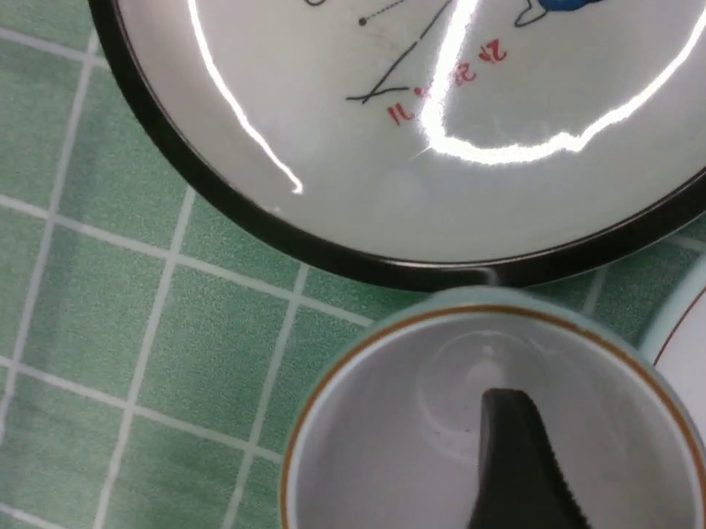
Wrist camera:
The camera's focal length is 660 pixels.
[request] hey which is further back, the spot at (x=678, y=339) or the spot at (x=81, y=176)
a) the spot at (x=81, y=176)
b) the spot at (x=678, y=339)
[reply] a) the spot at (x=81, y=176)
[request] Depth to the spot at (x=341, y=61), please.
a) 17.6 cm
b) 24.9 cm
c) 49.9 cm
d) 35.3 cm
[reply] a) 17.6 cm
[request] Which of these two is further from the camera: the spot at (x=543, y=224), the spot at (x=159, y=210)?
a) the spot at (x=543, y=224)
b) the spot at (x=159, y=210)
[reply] b) the spot at (x=159, y=210)
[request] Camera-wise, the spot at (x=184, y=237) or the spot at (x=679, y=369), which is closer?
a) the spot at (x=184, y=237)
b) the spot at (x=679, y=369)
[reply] b) the spot at (x=679, y=369)
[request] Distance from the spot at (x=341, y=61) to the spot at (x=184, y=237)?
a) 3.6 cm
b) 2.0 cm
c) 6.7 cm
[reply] c) 6.7 cm
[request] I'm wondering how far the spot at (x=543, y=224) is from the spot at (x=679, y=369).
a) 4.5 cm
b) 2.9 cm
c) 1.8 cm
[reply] a) 4.5 cm
